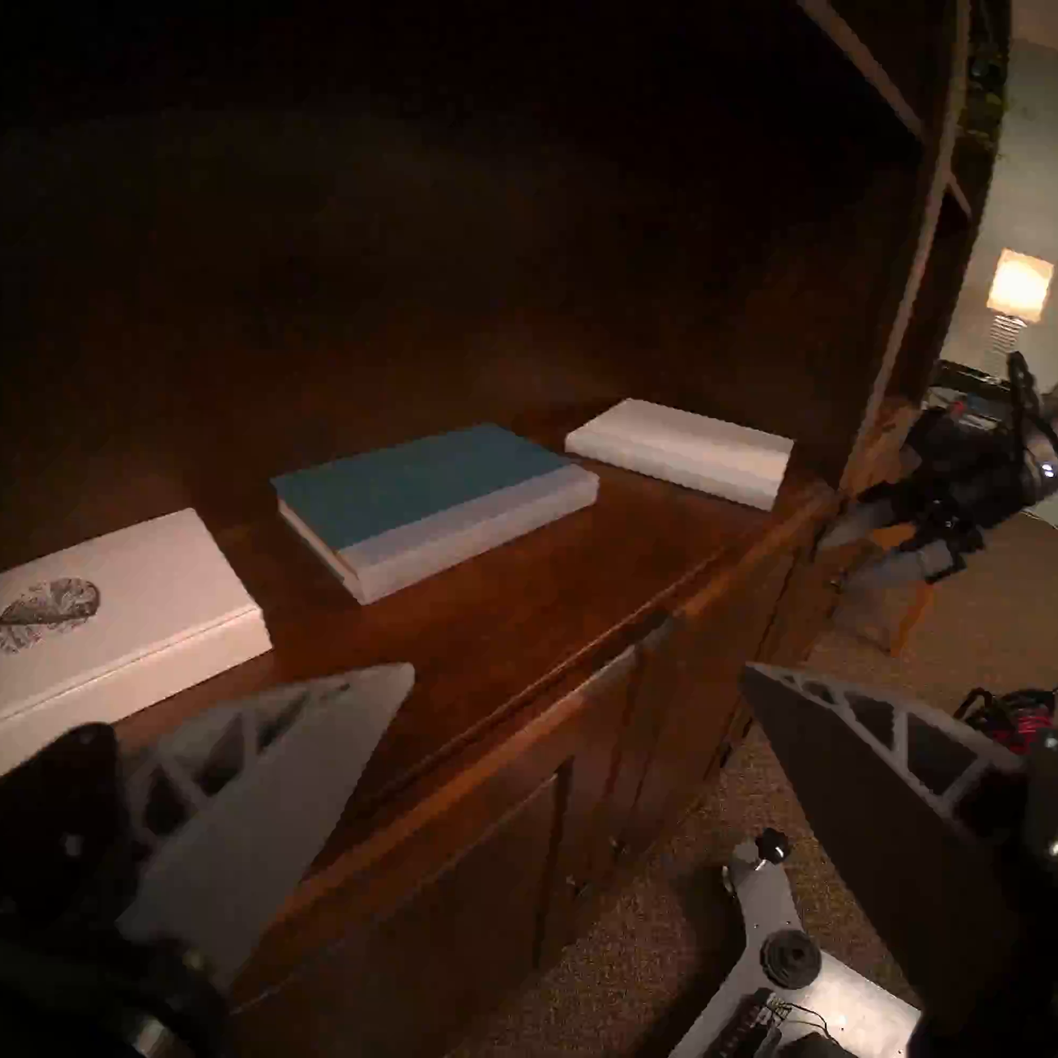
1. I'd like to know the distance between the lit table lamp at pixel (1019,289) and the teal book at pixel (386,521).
2939 mm.
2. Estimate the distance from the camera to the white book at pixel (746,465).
574 mm.
